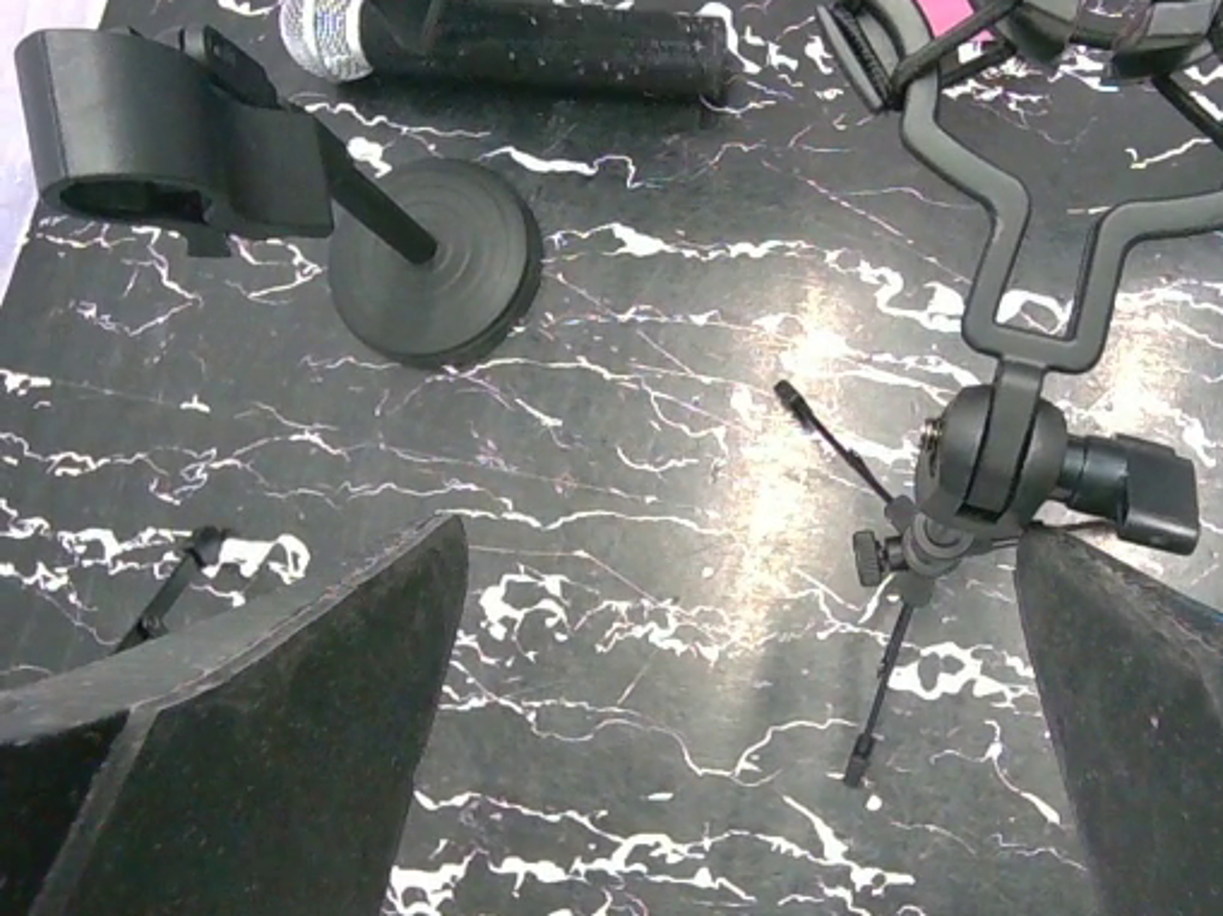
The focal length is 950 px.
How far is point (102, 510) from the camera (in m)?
0.479
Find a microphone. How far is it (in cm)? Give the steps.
Pixel: (520, 46)
Edge pixels: (281, 26), (727, 47)
Size in pixels = sqrt((727 - 281)^2 + (47 - 26)^2) = 446 px
Physical size ≈ 22.8 cm
Depth = focal length * physical size / size in pixels = 950 * 22.8 / 446 = 48.6 cm
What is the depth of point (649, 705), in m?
0.433
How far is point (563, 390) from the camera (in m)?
0.467
